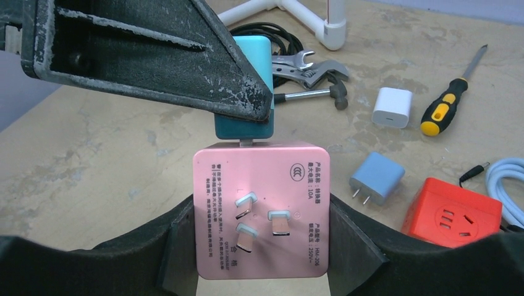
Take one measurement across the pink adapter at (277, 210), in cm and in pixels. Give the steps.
Actual span ≈ 5.7 cm
Opposite edges: (194, 210), (329, 210)
Span in the image = 329 − 194 = 135 px
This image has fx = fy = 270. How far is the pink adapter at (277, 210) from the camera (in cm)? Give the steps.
Depth = focal length × actual span ÷ span in the image = 270 × 5.7 ÷ 135 = 11.4 cm
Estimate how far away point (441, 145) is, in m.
0.317
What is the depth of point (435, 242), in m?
0.209
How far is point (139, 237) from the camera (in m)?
0.082
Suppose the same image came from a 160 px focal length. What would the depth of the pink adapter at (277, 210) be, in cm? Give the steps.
Depth = focal length × actual span ÷ span in the image = 160 × 5.7 ÷ 135 = 6.8 cm
